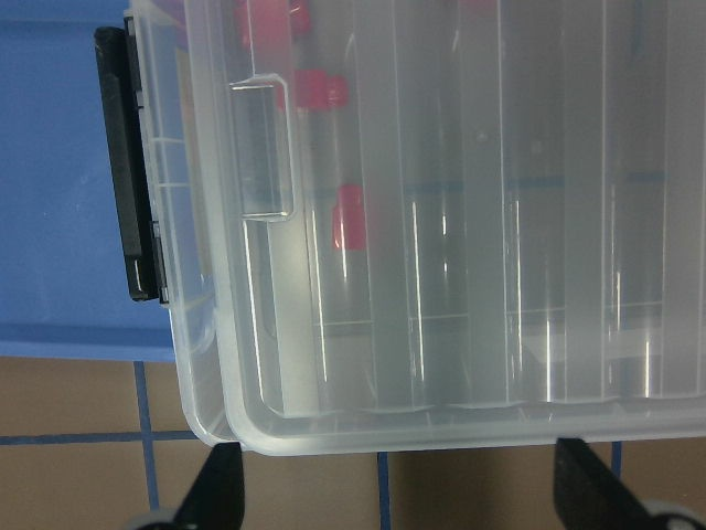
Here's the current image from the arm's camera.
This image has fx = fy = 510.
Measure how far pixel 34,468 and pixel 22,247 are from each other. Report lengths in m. Roughly 0.234 meters.
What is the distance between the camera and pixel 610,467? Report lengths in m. The camera is 0.526 meters from pixel 610,467.
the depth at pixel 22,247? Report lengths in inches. That's 19.5 inches.
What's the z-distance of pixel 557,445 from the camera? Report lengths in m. Maybe 0.143 meters.
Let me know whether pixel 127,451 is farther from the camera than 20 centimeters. yes
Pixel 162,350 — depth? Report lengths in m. It's 0.484 meters away.
